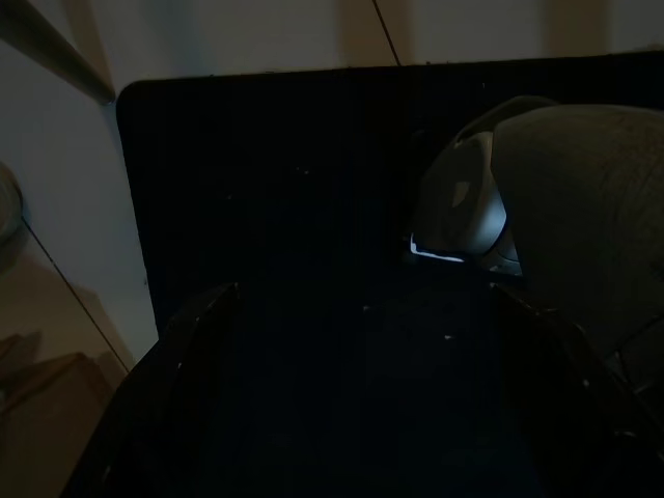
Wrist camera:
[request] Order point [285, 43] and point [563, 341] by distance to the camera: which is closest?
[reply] Point [563, 341]
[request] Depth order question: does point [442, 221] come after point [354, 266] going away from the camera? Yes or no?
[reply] No
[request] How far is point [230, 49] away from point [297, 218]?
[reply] 25.1 centimetres
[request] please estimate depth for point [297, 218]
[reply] 64.6 centimetres
